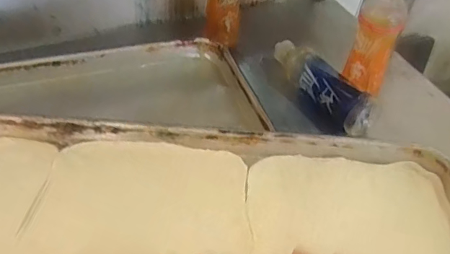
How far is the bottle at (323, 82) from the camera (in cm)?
79.6
